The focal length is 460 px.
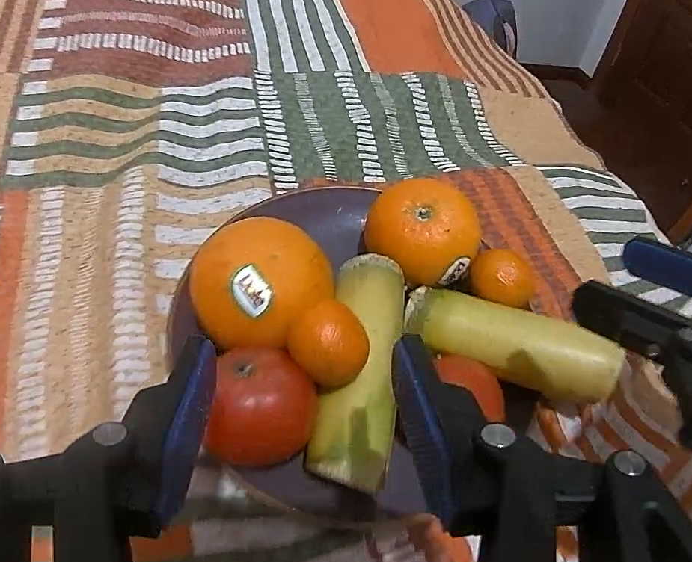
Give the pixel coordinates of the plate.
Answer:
(298, 212)

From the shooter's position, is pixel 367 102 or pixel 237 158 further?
pixel 367 102

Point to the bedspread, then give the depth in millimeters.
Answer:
(81,167), 271 millimeters

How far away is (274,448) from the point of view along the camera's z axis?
0.564ft

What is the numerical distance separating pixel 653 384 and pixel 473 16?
1.36m

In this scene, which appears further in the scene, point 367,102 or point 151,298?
point 367,102

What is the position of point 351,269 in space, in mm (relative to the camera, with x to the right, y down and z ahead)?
(3, -6, 232)

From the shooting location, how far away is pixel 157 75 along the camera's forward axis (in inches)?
12.99

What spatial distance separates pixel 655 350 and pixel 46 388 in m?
0.26

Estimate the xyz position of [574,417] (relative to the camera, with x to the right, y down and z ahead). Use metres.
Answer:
(0.123, 0.076, 0.218)

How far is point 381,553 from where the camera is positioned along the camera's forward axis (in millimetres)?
176

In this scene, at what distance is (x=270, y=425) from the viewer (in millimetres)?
168

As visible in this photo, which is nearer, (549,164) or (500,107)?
(549,164)

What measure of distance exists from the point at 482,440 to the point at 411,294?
0.517 feet

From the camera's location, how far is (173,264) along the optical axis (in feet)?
0.80

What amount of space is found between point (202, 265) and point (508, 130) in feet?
1.14

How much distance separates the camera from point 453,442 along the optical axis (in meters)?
0.08

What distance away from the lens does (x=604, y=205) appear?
13.89 inches

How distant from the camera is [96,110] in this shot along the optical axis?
28.8cm
